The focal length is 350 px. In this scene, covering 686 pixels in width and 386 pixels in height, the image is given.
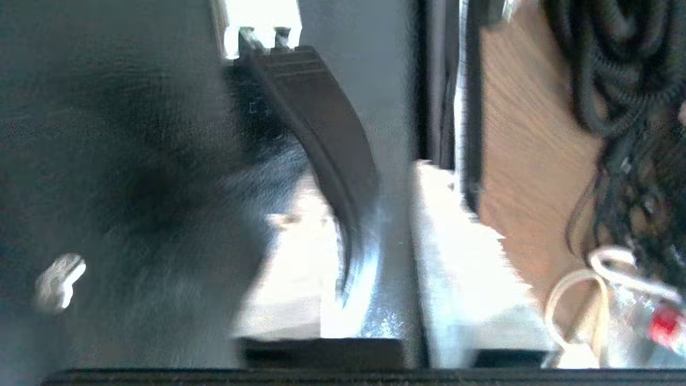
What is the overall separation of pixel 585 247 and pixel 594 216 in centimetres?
5.3

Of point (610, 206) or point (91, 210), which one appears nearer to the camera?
point (91, 210)

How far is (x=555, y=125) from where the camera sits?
1.520 feet

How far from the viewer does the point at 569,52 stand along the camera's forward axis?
413 mm

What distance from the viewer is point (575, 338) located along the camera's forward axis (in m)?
0.609

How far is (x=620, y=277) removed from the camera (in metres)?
0.582

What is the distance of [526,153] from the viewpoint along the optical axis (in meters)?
0.456

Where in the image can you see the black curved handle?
[321, 139]

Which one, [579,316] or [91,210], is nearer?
[91,210]

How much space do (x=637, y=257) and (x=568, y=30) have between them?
0.424 m

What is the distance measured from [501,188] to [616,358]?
1.747 feet

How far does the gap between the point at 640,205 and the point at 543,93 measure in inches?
12.87

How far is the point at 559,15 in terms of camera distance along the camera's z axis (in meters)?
0.380

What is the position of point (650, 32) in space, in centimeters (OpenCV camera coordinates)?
(36.9, -19.6, 41.6)

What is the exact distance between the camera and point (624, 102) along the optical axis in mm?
478

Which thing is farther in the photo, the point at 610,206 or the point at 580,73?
the point at 610,206

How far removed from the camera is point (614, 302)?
627 mm

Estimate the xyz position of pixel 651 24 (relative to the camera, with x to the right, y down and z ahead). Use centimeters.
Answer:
(36.7, -20.3, 41.2)
